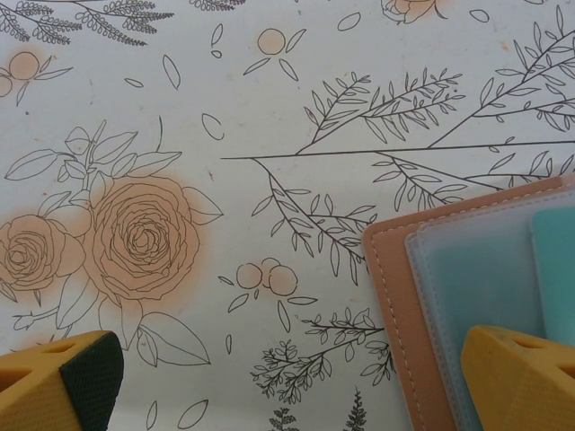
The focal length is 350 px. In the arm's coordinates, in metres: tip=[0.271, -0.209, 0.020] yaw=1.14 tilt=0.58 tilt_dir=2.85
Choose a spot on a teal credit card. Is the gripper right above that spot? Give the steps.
Teal credit card: pixel (552, 224)
Going straight down, the gripper lands at: (295, 336)
Gap right in the image ≈ 0.073 m
Gap up in the image ≈ 0.031 m
Image right, in the arm's axes = (cos(yaw), sin(yaw)) = (cos(1.14), sin(1.14)) = (0.418, 0.909)
Image up, in the arm's axes = (-sin(yaw), cos(yaw)) = (-0.909, 0.418)
Move = gap right × image right + gap up × image up = 0.073 × (0.418, 0.909) + 0.031 × (-0.909, 0.418) = (0.002, 0.079) m
New position = tip + move = (0.271, -0.209) + (0.002, 0.079) = (0.273, -0.130) m
Distance to move = √(0.002² + 0.079²) = 0.079 m
Lined up (within 0.02 m)? 0.079 ≥ 0.02, so no
